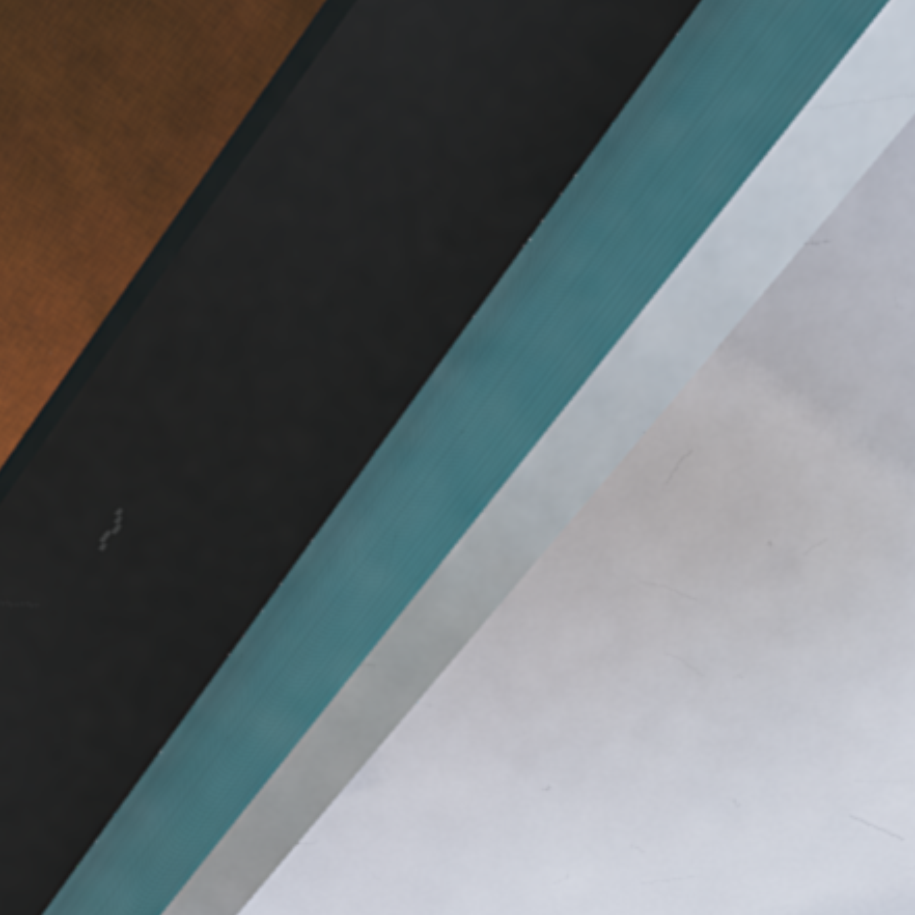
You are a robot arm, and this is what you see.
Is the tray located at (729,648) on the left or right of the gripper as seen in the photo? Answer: Aligning the TCP with the tray located at (729,648) requires a shift to the right.
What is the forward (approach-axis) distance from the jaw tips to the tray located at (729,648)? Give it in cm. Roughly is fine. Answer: Measured along the approach axis, the fingertips are short of the tray located at (729,648) by 4 cm.
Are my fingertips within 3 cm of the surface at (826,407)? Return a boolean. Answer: False
